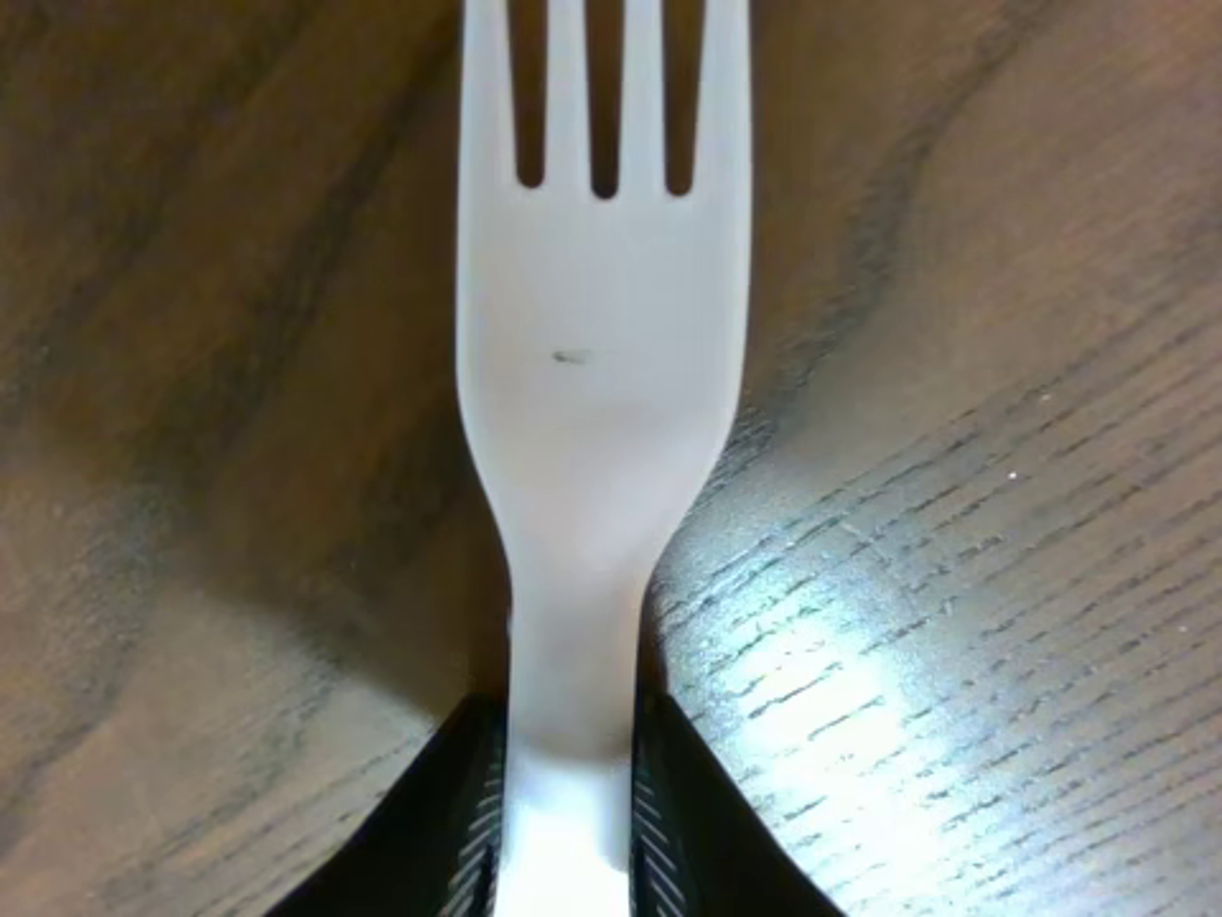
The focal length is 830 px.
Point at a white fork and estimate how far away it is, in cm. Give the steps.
Location: (602, 281)
Edges: (474, 458), (716, 458)
Size in pixels = 716 - 474 = 242 px
True size ≈ 2.3 cm
Depth = focal length * true size / size in pixels = 830 * 2.3 / 242 = 7.9 cm
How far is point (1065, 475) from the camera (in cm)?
8.2
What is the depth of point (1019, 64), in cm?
6.8
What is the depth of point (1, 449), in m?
0.083
